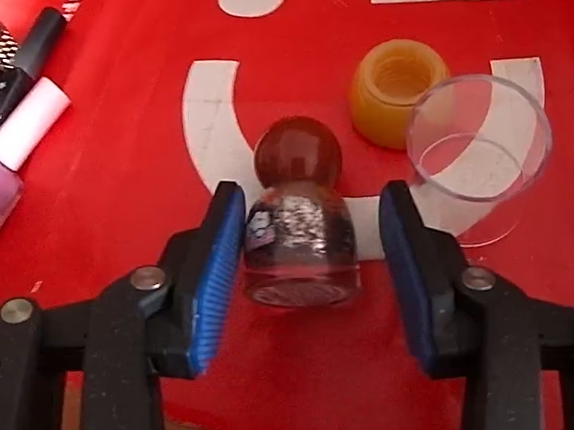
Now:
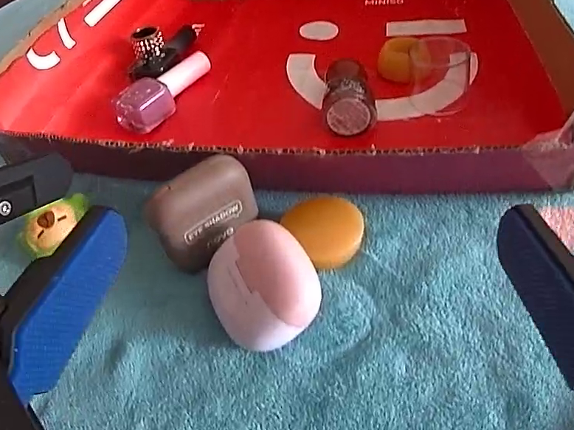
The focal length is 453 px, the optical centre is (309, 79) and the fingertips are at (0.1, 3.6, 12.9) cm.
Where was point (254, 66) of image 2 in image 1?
[135, 90]
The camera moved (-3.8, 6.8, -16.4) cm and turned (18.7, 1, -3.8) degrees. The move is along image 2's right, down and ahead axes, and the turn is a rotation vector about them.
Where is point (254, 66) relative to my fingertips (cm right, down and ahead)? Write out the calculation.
Match in image 1: (135, 90)
Lens distortion: small
Without the rotation = (135, 90) rotated by (-18.7, -1, 3.8) degrees = (109, 232)
Disparity in y = 232 - 66 = 166 px
Pixels from centre = 232 - 79 = 153 px
Depth = (focal length * move down - pixels from centre * move ahead) / disparity = (453 * 6.8 - 153 * (-16.4)) / 166 = (3080.4 - (-2509.2)) / 166 = 5589.6 / 166 = 33.7 cm
Right of the camera = (x - centre x) * depth / focal length = (254 - 309) * 33.7 / 453 = -4.1 cm
Down from the camera = (y - centre y) * depth / focal length = (66 - 79) * 33.7 / 453 = -1.0 cm
Offset = (right, down, depth) - fingertips = (-4.1, -1.0, 33.7) - (0.1, 3.6, 12.9) = (-4.2, -4.6, 20.8) cm
Is that point where the fingertips would close? no
